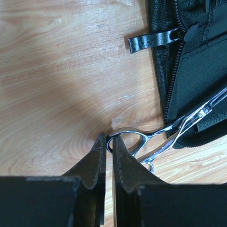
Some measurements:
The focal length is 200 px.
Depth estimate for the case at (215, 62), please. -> Roughly 13.9 centimeters.
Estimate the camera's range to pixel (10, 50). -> Roughly 9.6 centimeters.
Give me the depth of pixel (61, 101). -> Roughly 12.2 centimeters.
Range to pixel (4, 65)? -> Roughly 9.9 centimeters.
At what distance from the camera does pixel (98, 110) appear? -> Roughly 13.6 centimeters.
